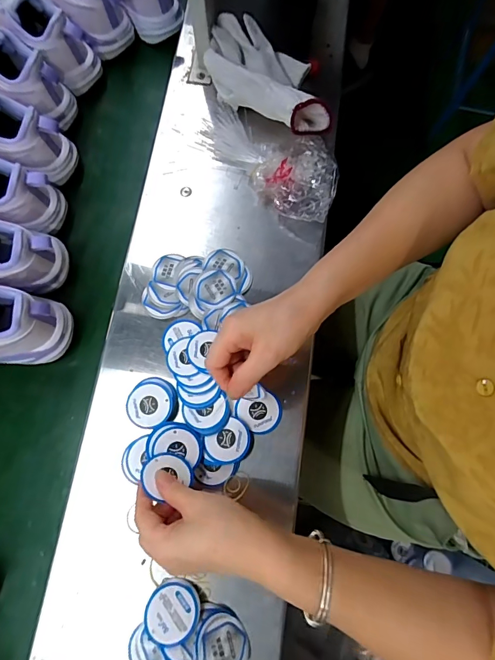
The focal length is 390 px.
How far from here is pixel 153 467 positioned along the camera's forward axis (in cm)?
38.0

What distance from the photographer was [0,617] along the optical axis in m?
0.42

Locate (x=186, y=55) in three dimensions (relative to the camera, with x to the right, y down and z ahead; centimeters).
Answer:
(-9.9, -44.8, 64.1)

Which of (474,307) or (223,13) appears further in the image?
(223,13)

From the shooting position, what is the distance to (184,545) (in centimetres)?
30.7

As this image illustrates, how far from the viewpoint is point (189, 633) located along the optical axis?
0.36m

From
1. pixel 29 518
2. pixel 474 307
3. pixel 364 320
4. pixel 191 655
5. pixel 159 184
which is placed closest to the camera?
pixel 474 307

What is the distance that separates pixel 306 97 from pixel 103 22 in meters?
0.33

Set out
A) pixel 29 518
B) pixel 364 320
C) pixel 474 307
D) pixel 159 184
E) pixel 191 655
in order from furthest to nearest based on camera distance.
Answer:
pixel 364 320
pixel 159 184
pixel 29 518
pixel 191 655
pixel 474 307

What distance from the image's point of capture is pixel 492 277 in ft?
0.91

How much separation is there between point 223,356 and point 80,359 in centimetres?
22.7

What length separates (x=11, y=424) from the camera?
454 mm

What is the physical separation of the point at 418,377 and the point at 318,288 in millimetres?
116

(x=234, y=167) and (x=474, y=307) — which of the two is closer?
(x=474, y=307)

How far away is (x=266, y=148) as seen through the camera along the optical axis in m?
0.50

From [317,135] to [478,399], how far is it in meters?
0.36

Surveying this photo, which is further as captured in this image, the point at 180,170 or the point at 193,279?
the point at 180,170

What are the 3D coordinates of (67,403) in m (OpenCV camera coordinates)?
(-0.213, 0.086, 0.464)

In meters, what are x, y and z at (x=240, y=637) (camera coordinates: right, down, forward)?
(-0.006, 0.291, 0.373)

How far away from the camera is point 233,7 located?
50.8 cm

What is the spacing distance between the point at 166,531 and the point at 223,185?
15.70 inches

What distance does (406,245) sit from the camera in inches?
13.81

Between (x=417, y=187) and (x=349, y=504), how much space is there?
0.42 m
